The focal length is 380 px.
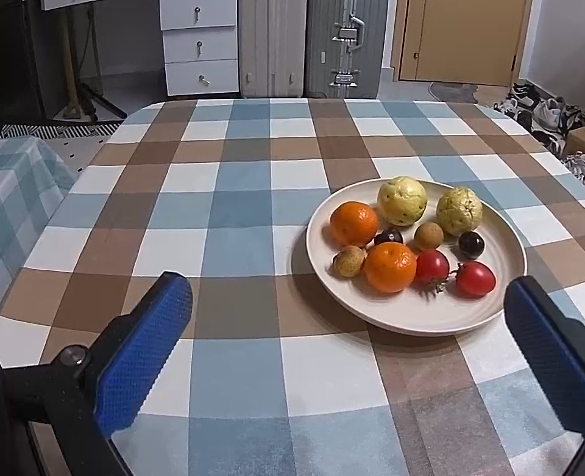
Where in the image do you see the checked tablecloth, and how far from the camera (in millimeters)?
(247, 212), 390 millimeters

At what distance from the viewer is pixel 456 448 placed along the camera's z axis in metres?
0.200

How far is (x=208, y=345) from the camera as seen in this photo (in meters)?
0.269

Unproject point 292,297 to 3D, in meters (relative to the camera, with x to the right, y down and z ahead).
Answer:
(0.000, 0.049, 0.307)

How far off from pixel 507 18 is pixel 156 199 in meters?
2.528

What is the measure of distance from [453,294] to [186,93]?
1.641m

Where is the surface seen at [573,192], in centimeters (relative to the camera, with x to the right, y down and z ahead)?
(38.2, -4.6, 40.7)

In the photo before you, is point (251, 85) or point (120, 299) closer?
point (120, 299)

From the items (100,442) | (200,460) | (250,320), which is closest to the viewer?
(100,442)

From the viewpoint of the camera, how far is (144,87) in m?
1.940

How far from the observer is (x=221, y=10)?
4.480 ft

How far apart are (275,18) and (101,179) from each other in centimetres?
129.6

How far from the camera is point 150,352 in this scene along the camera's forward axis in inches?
3.66

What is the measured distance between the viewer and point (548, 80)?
1.887 m

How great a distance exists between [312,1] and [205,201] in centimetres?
136.2

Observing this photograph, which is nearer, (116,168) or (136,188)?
(136,188)

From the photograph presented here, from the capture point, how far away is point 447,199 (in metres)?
0.329

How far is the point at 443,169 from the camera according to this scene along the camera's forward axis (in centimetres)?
45.3
